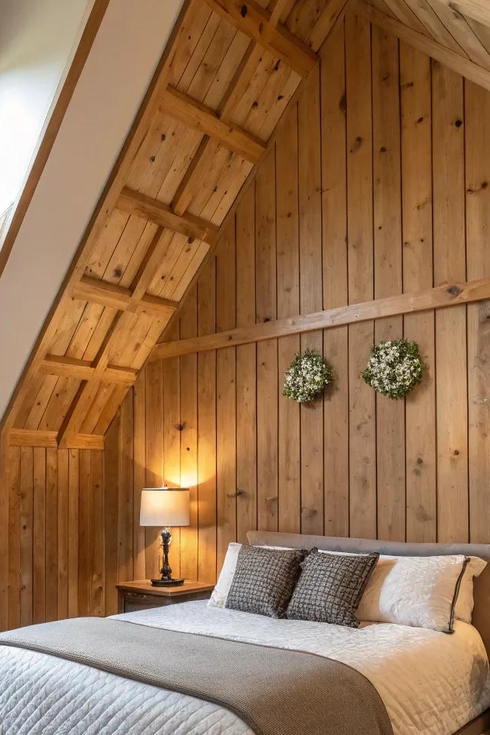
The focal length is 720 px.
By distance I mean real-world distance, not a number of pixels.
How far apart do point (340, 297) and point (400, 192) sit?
2.10ft

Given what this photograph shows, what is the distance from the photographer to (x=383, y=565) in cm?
341

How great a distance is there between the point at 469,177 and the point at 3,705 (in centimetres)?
324

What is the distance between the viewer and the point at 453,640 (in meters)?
2.96

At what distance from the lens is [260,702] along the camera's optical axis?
1995 millimetres

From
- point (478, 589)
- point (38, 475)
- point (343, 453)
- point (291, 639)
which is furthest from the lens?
point (38, 475)

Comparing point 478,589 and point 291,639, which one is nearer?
point 291,639

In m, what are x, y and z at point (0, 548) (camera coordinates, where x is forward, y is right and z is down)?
(4.44, -1.56, 1.16)

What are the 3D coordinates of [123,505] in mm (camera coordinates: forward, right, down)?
(5156, -891, 1010)

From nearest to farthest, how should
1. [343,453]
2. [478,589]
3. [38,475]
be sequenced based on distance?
[478,589]
[343,453]
[38,475]

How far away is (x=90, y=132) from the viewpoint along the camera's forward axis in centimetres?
382

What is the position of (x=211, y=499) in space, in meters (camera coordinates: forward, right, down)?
(4.67, -0.22, 0.88)

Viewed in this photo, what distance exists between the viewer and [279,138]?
4679mm

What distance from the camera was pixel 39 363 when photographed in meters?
4.46

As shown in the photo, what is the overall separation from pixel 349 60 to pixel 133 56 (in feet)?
4.39

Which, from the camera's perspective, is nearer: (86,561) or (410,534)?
(410,534)

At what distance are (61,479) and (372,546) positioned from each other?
7.68ft

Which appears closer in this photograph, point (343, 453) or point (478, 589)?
point (478, 589)

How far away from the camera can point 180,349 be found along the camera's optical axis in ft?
16.2

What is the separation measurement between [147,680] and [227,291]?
300cm

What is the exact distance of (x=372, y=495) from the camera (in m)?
3.91

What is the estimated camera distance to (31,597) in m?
4.64

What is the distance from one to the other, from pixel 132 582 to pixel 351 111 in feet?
10.5
